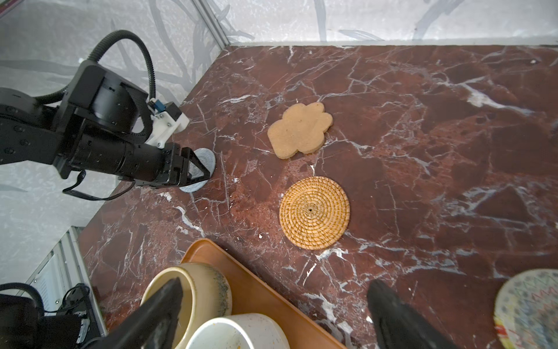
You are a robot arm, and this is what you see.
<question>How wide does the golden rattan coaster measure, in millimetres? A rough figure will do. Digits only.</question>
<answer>105</answer>
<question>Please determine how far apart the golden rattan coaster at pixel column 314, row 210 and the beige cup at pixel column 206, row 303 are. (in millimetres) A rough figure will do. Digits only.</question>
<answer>179</answer>
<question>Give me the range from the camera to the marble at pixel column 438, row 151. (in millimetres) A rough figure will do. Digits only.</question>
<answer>266</answer>
